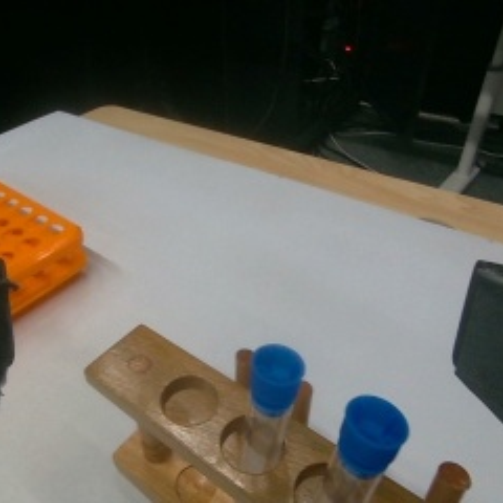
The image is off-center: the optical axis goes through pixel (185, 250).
where is the end test tube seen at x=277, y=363 relative to the camera? answer as x, y, z in millimetres, using x right, y down, z forward.
[29, 35, 142]
